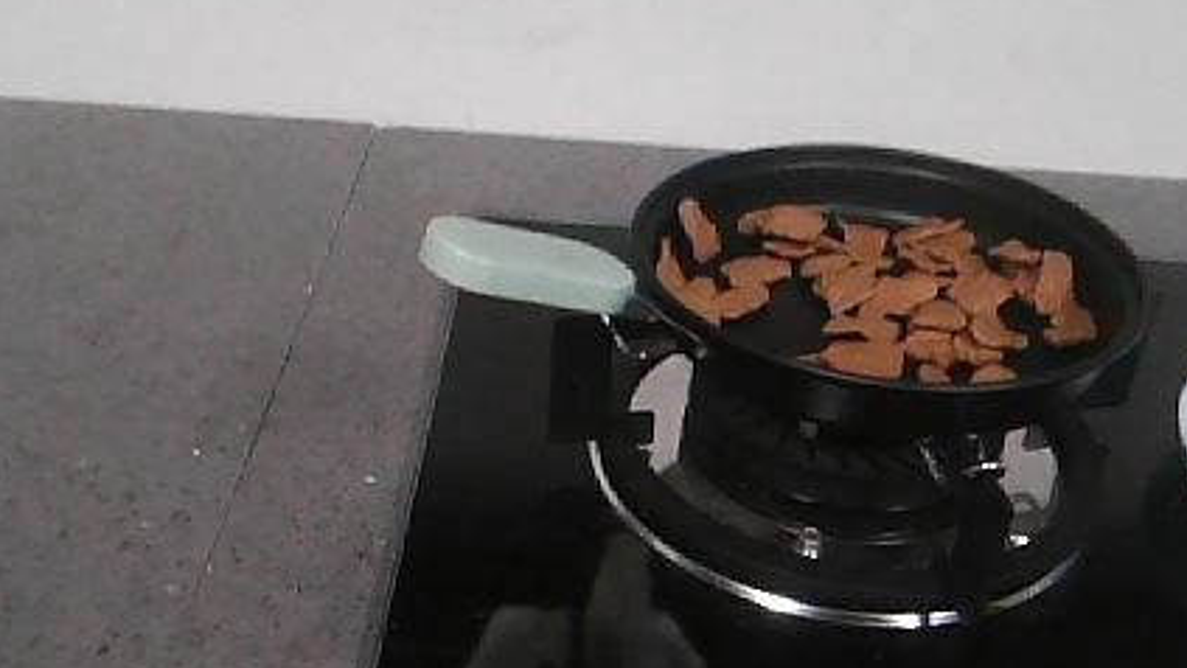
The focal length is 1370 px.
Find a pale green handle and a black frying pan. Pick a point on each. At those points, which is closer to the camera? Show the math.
Pale green handle: pixel (528, 265), depth ≈ 37.1 cm
Black frying pan: pixel (1115, 343), depth ≈ 40.9 cm
Compare the depths: 37.1 < 40.9
Closer: pale green handle
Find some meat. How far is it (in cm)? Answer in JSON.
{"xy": [890, 287], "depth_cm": 45.9}
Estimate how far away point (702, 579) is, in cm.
43.6
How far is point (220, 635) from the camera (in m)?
0.413
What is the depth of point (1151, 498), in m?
0.486
